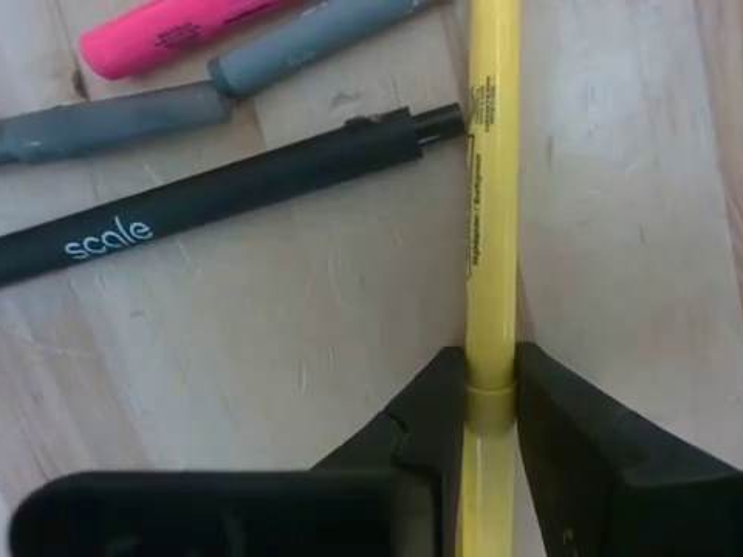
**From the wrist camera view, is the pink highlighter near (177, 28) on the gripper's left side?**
Yes.

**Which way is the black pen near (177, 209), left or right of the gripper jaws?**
Left.

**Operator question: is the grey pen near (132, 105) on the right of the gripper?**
No.

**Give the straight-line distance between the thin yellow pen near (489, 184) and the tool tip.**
1.6 in.

